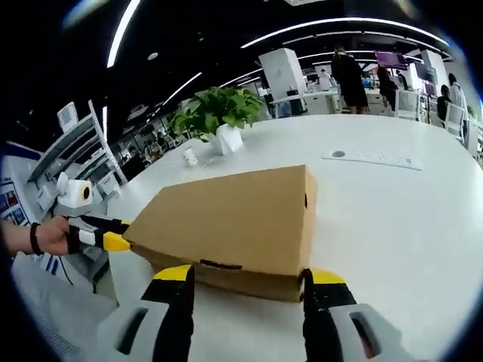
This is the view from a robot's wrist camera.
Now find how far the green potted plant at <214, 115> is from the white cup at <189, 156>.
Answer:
about 23.7 centimeters
